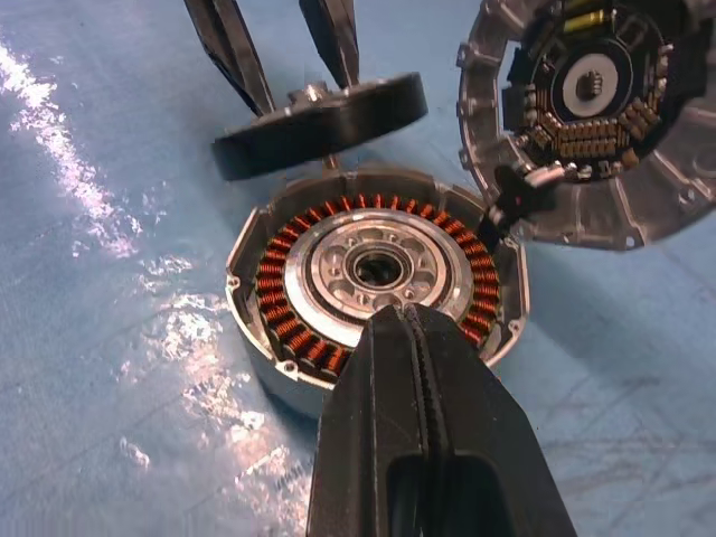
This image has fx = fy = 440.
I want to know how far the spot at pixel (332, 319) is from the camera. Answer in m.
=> About 0.129 meters.
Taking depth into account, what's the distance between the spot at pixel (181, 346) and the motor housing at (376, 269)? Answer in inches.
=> 2.9 inches
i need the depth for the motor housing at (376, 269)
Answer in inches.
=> Roughly 5.7 inches from the viewpoint.
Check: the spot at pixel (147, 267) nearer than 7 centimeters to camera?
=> no
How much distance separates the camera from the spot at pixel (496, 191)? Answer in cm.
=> Close to 14.6 centimeters.
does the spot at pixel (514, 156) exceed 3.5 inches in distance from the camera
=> yes
